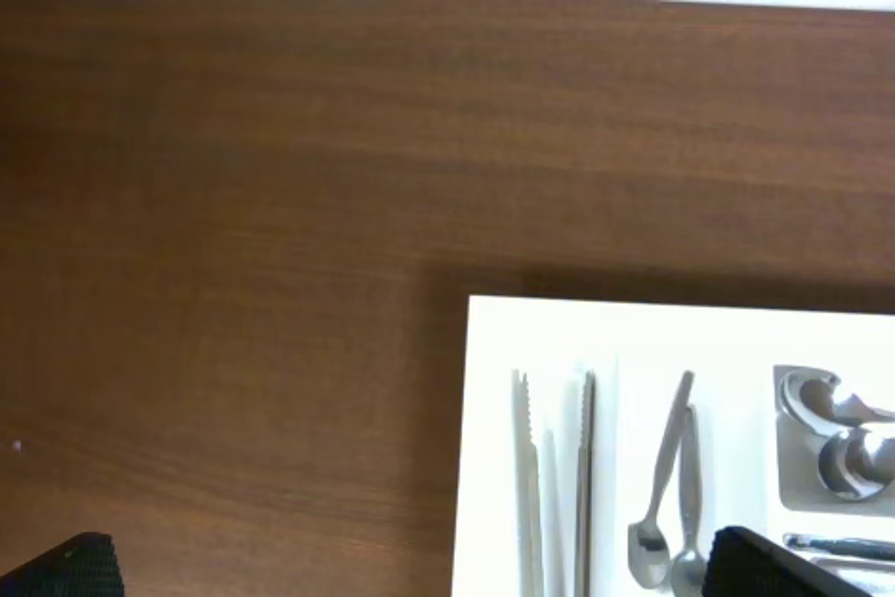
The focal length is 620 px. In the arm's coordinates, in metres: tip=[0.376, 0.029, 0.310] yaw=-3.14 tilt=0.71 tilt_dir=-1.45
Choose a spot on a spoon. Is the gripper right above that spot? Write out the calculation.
Spoon: pixel (863, 456)
Going straight down, the gripper lands at: (460, 518)
Error right in the picture ≈ 0.244 m
Error up in the picture ≈ 0.039 m
Picture right, in the arm's axes = (cos(yaw), sin(yaw)) = (cos(-3.14), sin(-3.14)) = (-1.000, -0.002)
Picture up, in the arm's axes = (-sin(yaw), cos(yaw)) = (0.002, -1.000)
Move = error right × picture right + error up × picture up = 0.244 × (-1.000, -0.002) + 0.039 × (0.002, -1.000) = (-0.244, -0.039) m
Goal = tip + move = (0.376, 0.029) + (-0.244, -0.039) = (0.132, -0.010) m
Length of the move = √((-0.244)² + (-0.039)²) = 0.247 m
Lined up (within 0.02 m)? 0.247 ≥ 0.02, so no
